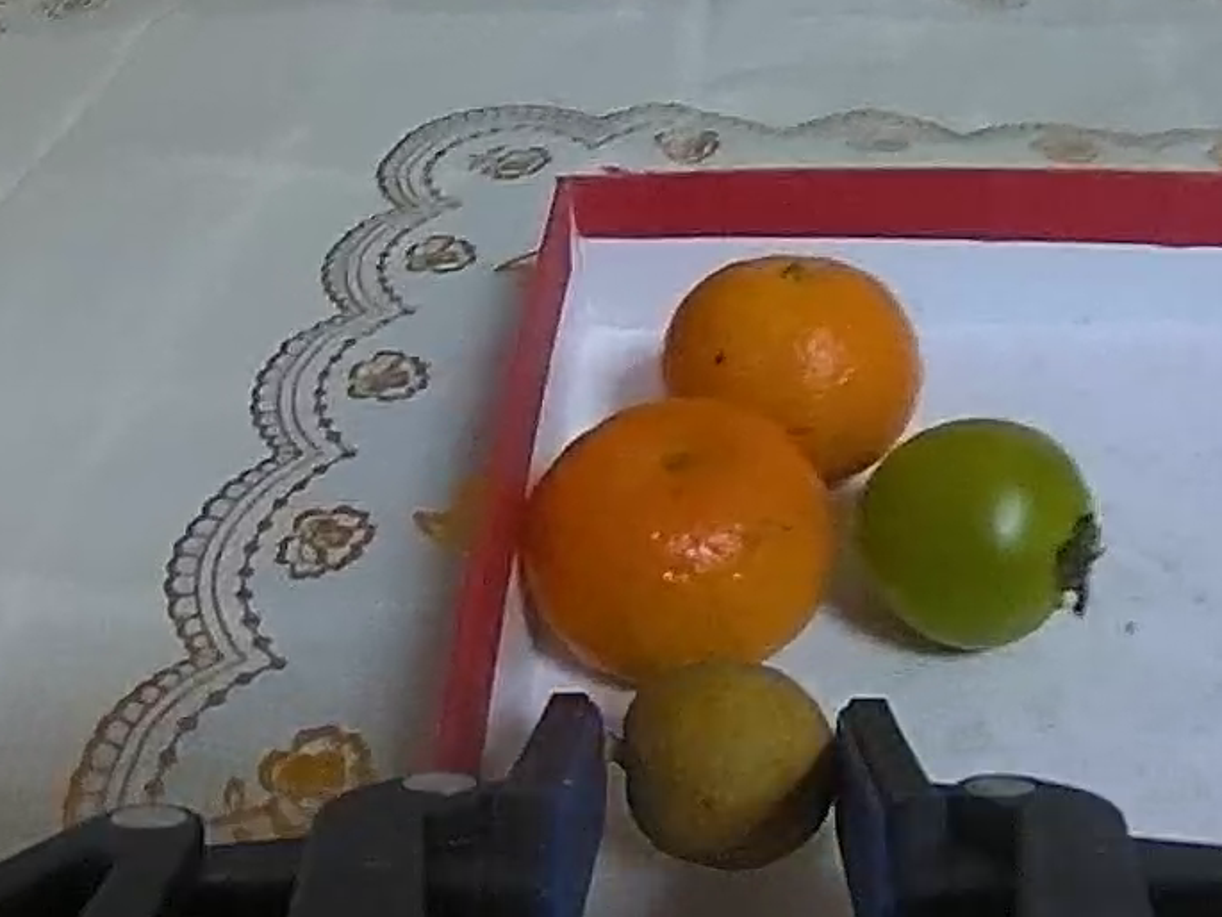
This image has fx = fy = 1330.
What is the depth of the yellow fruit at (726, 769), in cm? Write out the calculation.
Physical size ≈ 2.1 cm
Opposite edges: (726, 664), (726, 871)
Apparent size = 871 - 664 = 207 px
Depth = focal length × physical size / apparent size = 1330 × 2.1 / 207 = 13.5 cm
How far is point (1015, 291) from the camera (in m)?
0.273
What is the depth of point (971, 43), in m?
0.422
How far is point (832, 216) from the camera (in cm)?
26.8
